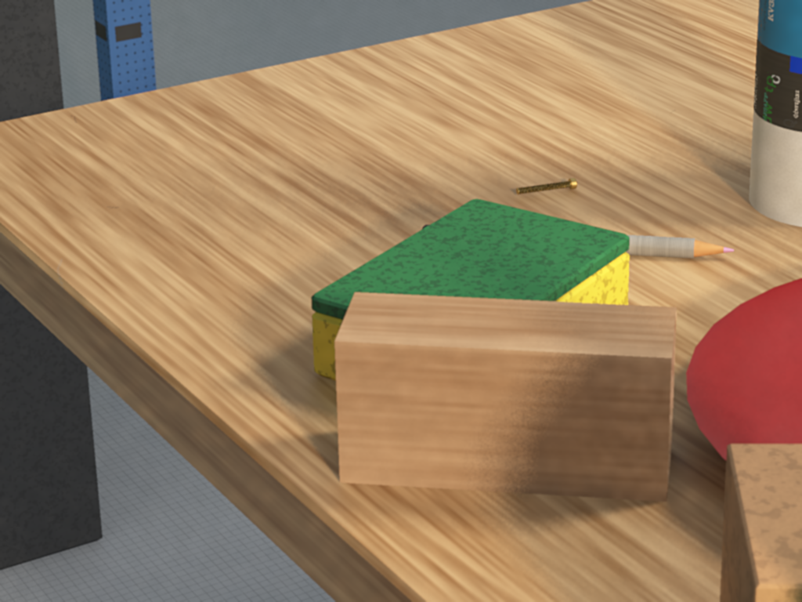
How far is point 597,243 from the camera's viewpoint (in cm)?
79.3

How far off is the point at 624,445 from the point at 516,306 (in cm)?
5.8

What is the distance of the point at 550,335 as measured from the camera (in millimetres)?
682

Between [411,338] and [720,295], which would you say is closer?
[411,338]

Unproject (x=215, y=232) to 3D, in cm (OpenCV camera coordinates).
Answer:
(-7.5, -2.8, 88.9)

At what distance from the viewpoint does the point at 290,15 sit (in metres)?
3.352

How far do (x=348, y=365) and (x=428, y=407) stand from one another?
1.11 inches

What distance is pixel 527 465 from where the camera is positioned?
0.689 m

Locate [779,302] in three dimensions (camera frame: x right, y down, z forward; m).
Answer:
(0.134, 0.000, 0.777)

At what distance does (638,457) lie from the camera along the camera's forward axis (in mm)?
682

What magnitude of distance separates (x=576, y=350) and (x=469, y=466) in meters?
0.053

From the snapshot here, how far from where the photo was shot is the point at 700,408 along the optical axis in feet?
2.305

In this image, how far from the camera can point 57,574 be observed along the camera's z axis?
1912mm

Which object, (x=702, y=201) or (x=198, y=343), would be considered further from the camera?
(x=702, y=201)

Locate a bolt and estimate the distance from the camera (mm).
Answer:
(548, 186), 918 mm

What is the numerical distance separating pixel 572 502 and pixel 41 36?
115.3 cm

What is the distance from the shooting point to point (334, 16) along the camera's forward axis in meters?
3.344

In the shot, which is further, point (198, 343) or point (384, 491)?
point (198, 343)
